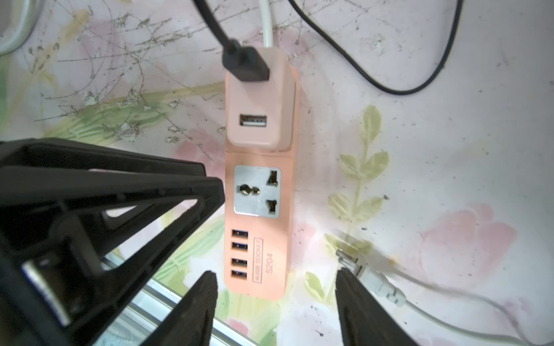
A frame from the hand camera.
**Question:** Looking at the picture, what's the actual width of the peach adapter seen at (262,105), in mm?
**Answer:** 51 millimeters.

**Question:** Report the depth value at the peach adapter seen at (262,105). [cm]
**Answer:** 8.3 centimeters.

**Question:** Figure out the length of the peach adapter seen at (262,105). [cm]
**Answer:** 15.4 centimeters.

